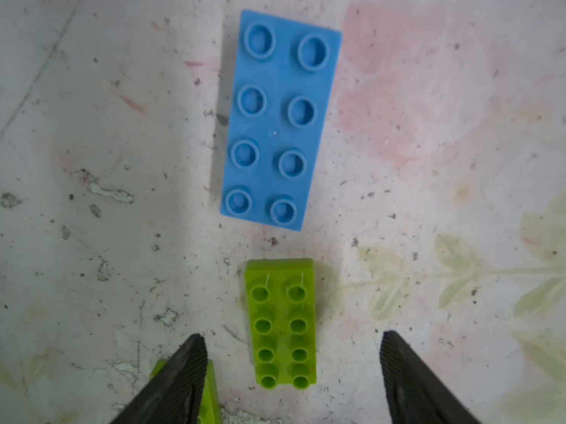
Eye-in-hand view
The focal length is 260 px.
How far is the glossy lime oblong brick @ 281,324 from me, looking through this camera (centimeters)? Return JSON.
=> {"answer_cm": 12.4}
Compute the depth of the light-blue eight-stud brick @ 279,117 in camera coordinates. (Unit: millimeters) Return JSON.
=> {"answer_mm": 84}
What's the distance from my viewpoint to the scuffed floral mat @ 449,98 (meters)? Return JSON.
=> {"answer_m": 0.096}
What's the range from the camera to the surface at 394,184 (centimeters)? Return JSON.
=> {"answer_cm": 10.8}
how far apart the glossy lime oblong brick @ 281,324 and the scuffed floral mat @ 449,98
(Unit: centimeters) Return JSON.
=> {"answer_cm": 11.5}
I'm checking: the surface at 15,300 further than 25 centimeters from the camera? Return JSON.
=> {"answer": false}
